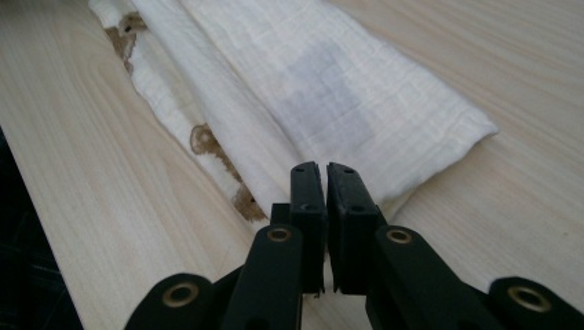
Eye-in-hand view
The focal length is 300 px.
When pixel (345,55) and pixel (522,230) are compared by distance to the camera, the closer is pixel (522,230).
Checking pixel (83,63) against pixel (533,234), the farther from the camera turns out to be pixel (83,63).
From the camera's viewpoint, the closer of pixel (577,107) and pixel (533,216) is pixel (533,216).
